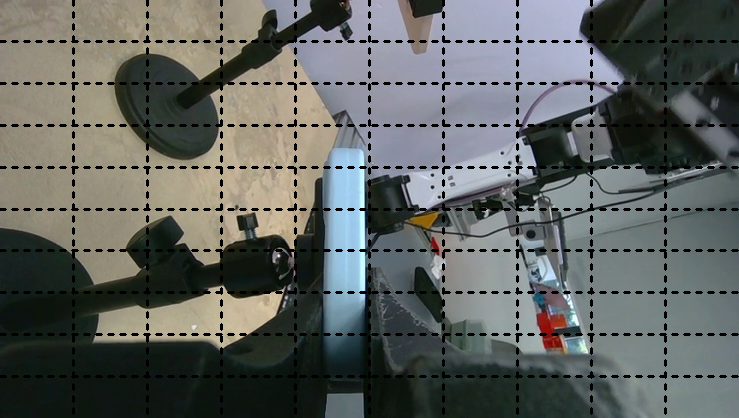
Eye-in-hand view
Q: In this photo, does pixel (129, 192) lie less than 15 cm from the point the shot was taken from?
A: No
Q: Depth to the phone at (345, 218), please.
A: Approximately 11.3 cm
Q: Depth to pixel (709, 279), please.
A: Approximately 274.6 cm
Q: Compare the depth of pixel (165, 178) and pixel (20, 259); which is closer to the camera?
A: Pixel (20, 259)
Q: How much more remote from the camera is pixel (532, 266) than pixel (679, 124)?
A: Approximately 293.2 cm
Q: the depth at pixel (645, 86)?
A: Approximately 18.3 cm
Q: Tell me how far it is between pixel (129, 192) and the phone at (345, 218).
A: Approximately 30.5 cm
